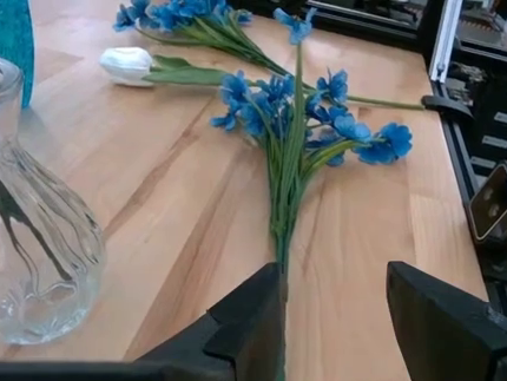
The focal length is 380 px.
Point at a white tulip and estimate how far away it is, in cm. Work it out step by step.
Location: (124, 60)
Opposite edges: (101, 67), (150, 67)
Size in pixels = 150 - 101 = 49 px
True size ≈ 4.4 cm
Depth = focal length * true size / size in pixels = 380 * 4.4 / 49 = 34.1 cm
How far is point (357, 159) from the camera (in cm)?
33.3
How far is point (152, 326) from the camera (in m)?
0.186
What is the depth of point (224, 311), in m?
0.073
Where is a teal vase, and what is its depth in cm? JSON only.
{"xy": [1, 34], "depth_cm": 26.6}
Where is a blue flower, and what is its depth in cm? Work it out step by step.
Location: (334, 86)
Opposite edges: (317, 86), (347, 86)
Size in pixels = 347 - 317 = 30 px
True size ≈ 2.6 cm
Depth = focal length * true size / size in pixels = 380 * 2.6 / 30 = 32.9 cm
